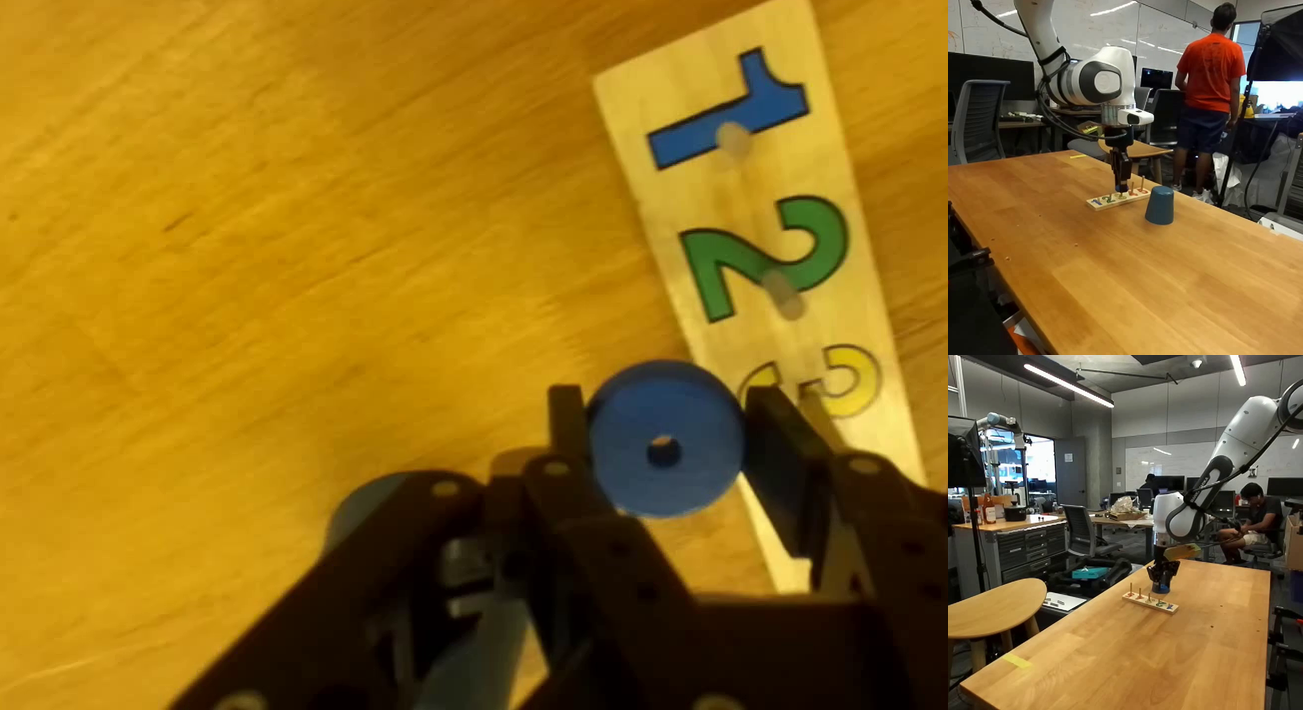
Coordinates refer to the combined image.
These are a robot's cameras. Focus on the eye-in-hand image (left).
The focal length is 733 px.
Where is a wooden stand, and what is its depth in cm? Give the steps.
Position in the image: (752, 222)
Opposite edges: (663, 286), (870, 234)
Apparent size = sqrt((870 - 663)^2 + (286 - 234)^2) = 213 px
Physical size: about 5.8 cm
Distance = focal length * physical size / apparent size = 733 * 5.8 / 213 = 20.0 cm
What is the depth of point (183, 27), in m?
0.189
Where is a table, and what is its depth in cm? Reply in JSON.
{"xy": [251, 339], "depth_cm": 22.7}
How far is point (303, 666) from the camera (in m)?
0.081
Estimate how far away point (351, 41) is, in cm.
18.9
